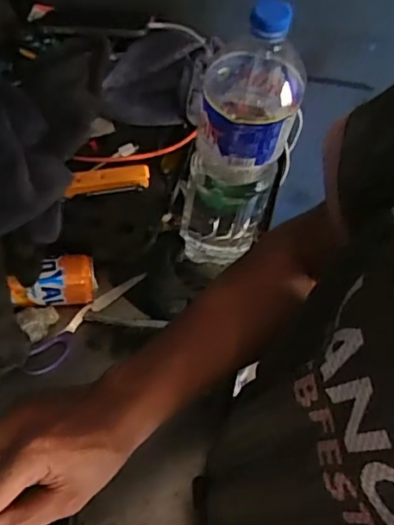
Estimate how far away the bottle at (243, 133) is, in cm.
55.7
